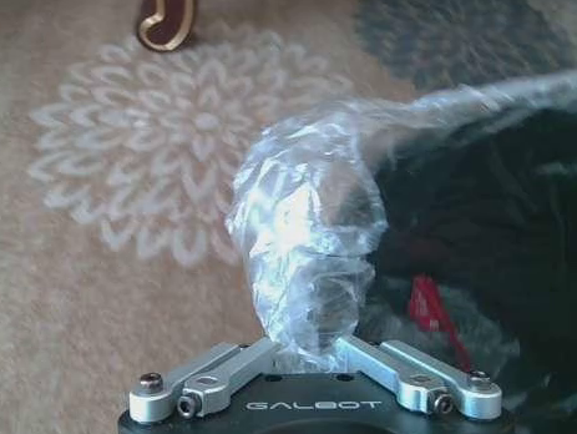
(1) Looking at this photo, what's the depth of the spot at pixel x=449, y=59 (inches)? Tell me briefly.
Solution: About 30.8 inches from the camera.
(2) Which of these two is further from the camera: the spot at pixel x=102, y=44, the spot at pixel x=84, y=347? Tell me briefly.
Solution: That would be the spot at pixel x=102, y=44.
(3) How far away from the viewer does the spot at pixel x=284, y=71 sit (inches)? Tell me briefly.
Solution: Looks like 28.6 inches.
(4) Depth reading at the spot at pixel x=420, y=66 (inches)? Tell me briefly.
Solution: 30.1 inches.
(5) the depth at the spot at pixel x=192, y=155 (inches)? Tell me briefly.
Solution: About 24.5 inches from the camera.
